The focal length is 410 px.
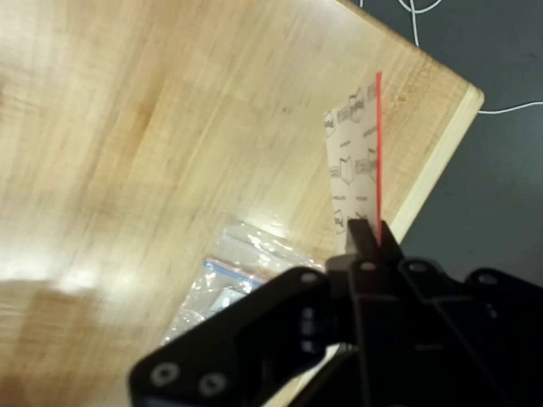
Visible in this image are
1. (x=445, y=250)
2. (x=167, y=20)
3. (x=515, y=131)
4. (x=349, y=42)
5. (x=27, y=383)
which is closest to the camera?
(x=167, y=20)

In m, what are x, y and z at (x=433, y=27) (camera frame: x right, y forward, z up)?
(0.541, 1.357, 0.586)

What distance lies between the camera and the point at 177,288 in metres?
0.28

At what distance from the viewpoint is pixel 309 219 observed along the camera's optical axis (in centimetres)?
29.2

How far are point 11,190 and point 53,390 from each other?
144 mm

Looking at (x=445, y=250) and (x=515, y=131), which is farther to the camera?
(x=445, y=250)

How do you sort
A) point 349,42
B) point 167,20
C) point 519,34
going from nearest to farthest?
1. point 167,20
2. point 349,42
3. point 519,34

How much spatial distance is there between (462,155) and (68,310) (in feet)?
5.32

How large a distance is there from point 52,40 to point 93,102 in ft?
0.11

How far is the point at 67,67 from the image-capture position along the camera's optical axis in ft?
0.71

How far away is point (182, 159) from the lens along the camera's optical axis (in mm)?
252

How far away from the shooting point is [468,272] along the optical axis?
73.77 inches

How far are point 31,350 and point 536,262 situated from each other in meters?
2.26

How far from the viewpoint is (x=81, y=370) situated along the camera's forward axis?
28.8 centimetres

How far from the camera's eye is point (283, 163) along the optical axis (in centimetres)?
27.0

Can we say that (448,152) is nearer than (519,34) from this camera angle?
Yes

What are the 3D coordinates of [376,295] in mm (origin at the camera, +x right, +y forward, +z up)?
(27, 104, -23)

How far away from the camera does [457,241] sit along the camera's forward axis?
1775mm

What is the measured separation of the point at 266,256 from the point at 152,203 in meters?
0.09

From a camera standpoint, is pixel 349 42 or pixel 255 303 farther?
pixel 349 42

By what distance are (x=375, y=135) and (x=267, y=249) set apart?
0.532ft

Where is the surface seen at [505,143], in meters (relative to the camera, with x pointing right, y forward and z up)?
(0.960, 1.648, 0.245)

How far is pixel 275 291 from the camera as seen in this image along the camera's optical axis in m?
0.11
